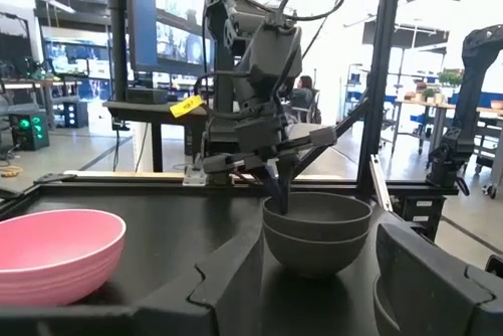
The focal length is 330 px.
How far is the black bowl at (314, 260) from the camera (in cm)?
42.8
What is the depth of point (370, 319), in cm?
37.6
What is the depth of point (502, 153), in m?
4.06
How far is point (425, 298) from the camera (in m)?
0.08
